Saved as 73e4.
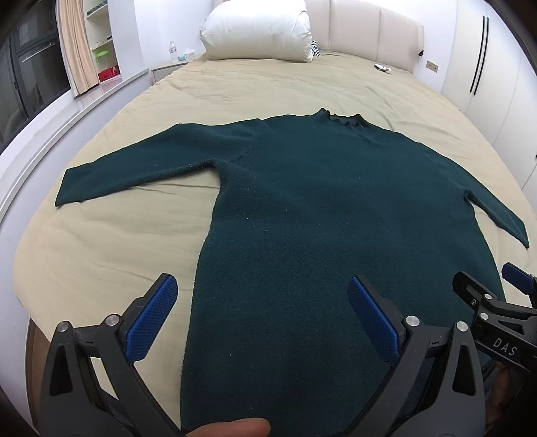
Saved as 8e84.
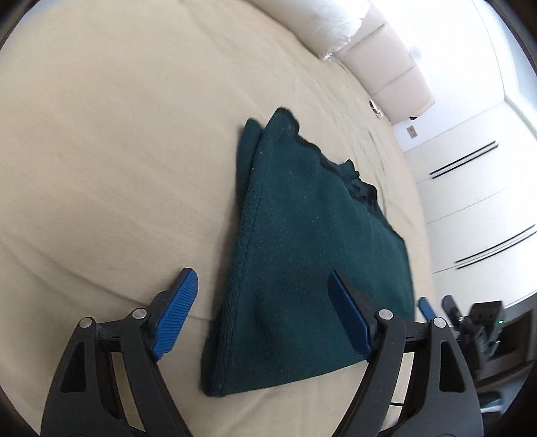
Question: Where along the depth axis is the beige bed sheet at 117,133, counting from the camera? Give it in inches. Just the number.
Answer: 4.3

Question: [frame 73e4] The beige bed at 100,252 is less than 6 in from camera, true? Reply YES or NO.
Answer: NO.

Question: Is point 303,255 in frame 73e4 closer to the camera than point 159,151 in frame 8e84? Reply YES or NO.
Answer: NO.

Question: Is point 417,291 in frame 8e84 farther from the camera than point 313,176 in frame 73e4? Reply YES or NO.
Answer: YES.

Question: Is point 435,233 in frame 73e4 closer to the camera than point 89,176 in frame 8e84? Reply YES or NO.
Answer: NO.

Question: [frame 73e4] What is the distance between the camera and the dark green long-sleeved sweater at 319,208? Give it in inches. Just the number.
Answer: 11.3

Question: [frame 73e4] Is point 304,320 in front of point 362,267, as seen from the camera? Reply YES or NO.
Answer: YES.

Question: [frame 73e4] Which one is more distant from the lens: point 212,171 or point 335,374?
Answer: point 212,171

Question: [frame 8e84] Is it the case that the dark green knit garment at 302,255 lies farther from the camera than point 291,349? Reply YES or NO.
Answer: YES.

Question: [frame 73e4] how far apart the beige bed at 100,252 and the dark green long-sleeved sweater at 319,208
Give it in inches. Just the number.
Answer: 13.2

